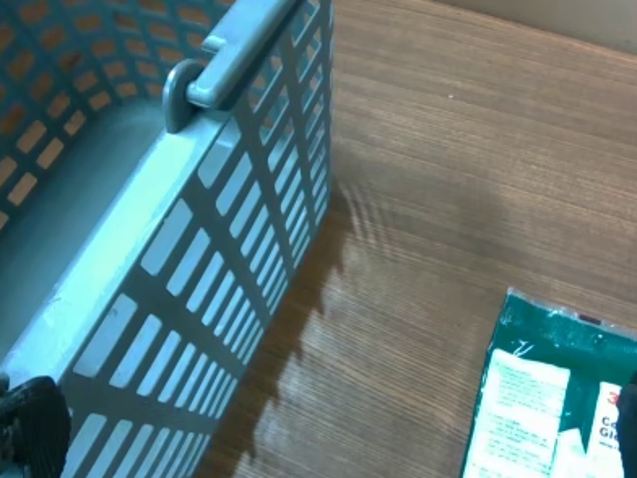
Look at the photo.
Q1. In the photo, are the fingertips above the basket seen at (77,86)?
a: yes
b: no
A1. b

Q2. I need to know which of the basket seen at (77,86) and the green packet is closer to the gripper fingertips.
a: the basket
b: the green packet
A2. b

